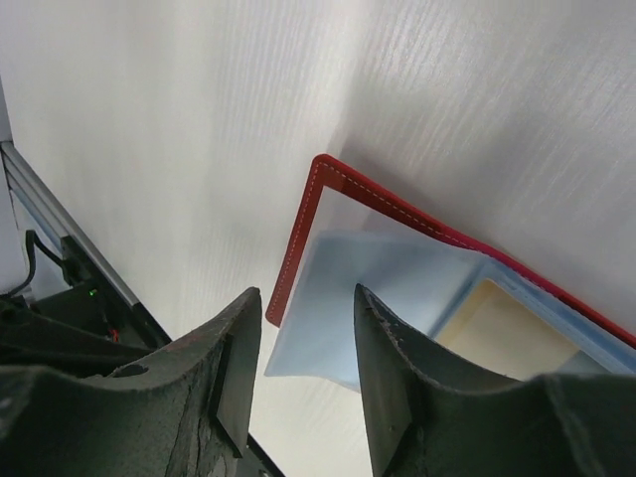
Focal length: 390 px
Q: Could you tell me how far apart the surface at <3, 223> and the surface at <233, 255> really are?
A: My estimate is 577 millimetres.
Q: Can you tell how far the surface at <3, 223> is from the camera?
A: About 612 millimetres.
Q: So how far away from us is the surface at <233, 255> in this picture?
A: 248 millimetres.
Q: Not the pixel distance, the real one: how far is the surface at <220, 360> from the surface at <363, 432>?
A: That's roughly 164 millimetres.
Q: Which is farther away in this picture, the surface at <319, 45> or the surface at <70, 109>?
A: The surface at <70, 109> is further away.
